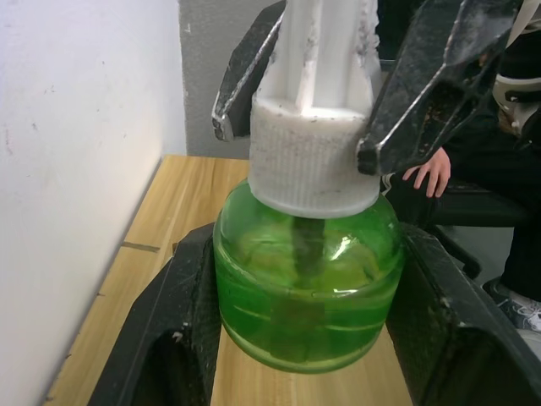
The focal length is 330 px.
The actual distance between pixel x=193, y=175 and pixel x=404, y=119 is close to 50.4 centimeters.
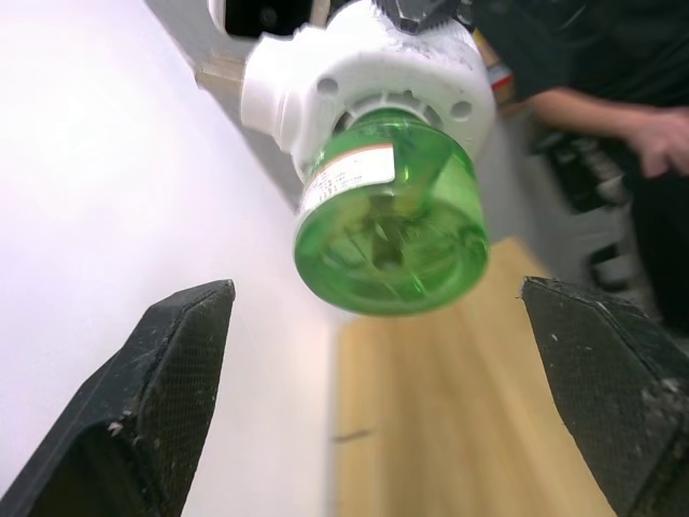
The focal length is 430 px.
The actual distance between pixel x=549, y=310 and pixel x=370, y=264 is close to 4.2 centimeters.
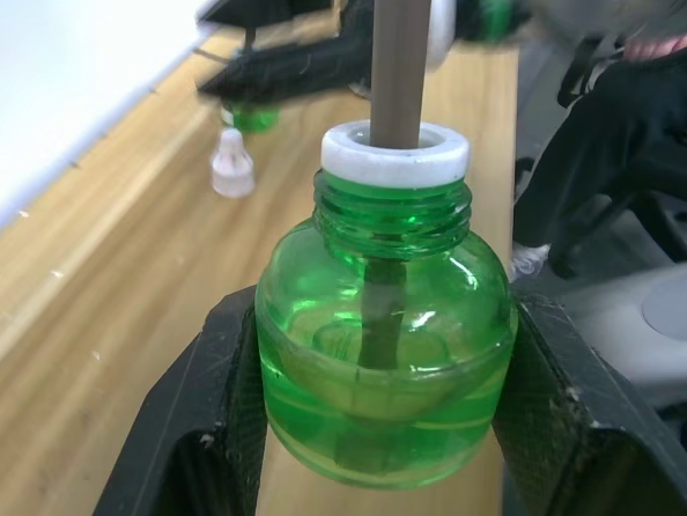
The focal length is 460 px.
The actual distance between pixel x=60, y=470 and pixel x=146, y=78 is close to 28.9 centimeters.
